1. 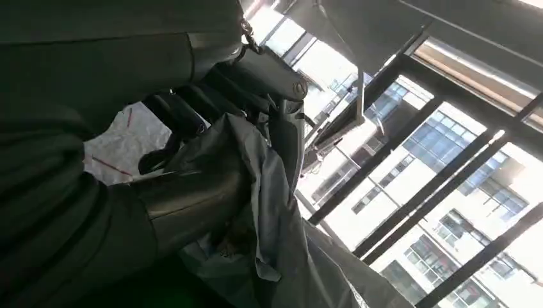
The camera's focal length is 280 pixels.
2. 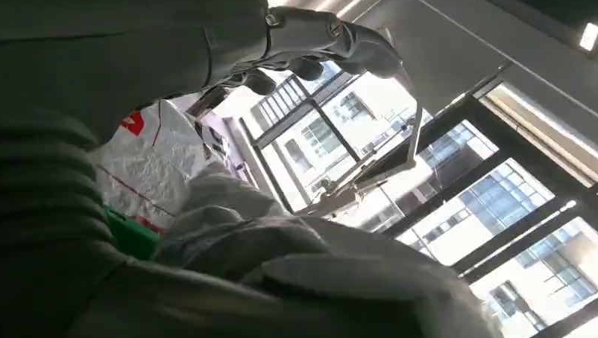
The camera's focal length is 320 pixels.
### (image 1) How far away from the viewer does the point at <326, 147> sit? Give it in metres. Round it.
2.1

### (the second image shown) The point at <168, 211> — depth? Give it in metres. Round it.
0.5

